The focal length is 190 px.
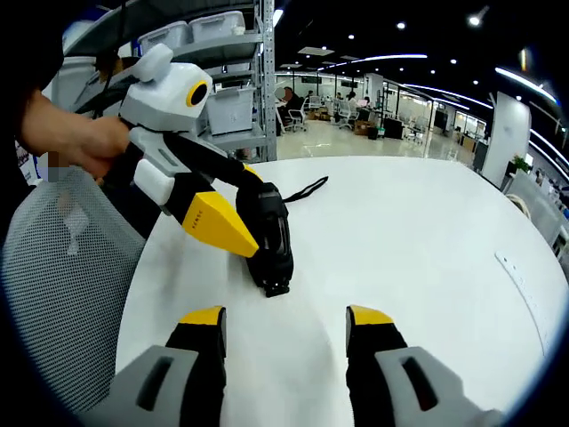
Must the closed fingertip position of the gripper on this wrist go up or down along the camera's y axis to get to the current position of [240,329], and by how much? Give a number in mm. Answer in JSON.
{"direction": "down", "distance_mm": 38}

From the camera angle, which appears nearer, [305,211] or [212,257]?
[212,257]

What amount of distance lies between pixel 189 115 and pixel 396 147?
455.0 cm

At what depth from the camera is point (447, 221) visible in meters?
0.261

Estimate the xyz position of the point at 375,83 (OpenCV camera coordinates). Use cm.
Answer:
(282.4, -442.1, 437.3)

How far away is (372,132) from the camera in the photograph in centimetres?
390.6

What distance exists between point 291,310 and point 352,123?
5252 mm

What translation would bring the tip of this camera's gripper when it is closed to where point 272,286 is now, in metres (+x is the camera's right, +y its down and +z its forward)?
(-0.019, 0.002, 0.047)

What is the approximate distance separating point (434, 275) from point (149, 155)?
1.005ft

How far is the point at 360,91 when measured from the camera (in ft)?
15.611

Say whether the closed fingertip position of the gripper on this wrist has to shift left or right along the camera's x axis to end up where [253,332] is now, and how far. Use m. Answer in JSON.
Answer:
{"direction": "left", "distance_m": 0.035}

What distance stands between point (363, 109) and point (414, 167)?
186.60 inches

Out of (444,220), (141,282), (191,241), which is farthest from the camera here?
(444,220)

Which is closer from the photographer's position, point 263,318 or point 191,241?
point 263,318

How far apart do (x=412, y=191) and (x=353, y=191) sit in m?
0.153

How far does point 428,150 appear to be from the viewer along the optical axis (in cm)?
340.3

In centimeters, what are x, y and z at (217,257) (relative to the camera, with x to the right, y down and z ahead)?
(-8.7, 4.6, 21.7)

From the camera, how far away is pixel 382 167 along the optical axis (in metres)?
0.453

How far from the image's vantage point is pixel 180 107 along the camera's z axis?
11.5 cm

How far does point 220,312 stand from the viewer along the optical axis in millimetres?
91

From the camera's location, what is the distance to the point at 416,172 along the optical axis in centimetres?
44.9

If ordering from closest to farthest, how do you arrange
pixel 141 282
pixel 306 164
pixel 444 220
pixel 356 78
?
pixel 141 282, pixel 444 220, pixel 306 164, pixel 356 78

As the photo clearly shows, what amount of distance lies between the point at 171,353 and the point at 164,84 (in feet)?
0.556

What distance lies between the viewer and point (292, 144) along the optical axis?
3.455 m

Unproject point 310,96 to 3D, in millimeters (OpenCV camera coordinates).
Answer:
(715, -3913, 4990)

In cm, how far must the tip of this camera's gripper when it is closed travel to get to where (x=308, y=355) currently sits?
5.3

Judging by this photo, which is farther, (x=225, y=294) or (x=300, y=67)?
(x=300, y=67)
